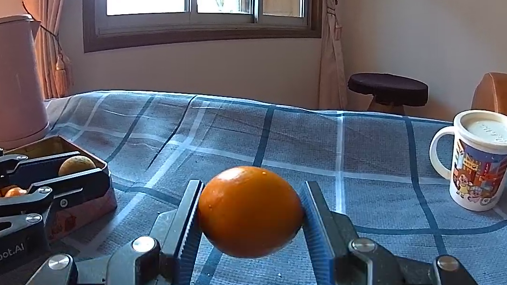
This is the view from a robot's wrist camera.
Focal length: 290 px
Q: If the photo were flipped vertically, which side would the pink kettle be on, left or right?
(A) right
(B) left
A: B
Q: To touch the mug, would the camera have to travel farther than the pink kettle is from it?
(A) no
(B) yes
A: A
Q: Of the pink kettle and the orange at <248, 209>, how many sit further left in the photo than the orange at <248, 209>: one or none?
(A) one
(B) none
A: A
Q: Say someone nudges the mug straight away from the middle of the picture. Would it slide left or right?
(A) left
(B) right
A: B
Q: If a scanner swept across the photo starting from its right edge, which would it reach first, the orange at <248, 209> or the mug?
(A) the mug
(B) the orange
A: A
